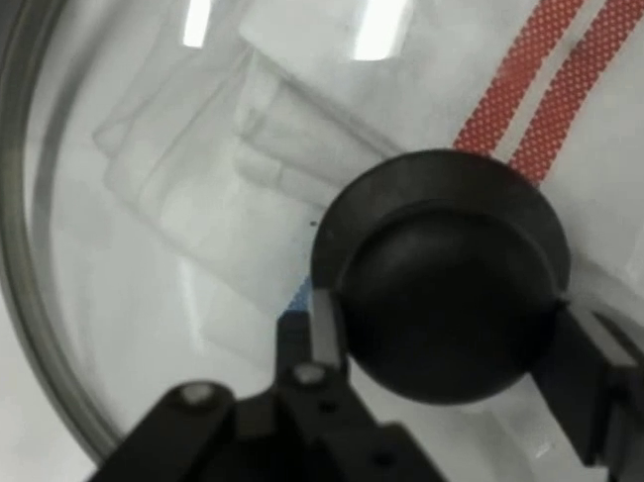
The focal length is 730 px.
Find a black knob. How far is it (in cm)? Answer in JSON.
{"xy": [452, 235], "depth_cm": 15.5}
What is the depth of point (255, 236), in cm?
22.1
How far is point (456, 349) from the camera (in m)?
0.158
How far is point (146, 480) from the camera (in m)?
0.098
